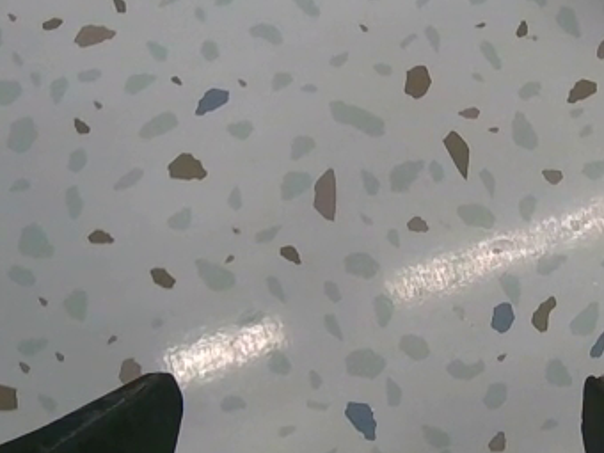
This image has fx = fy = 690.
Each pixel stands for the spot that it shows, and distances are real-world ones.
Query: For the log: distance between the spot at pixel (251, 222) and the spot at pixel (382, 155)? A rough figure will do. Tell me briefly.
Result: Roughly 3 inches in a straight line.
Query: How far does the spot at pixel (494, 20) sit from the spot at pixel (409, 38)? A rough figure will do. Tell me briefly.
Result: Looks like 2 inches.
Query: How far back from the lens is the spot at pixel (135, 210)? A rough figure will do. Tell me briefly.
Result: It's about 15 inches away.
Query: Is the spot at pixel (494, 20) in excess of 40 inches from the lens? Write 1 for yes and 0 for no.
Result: 0
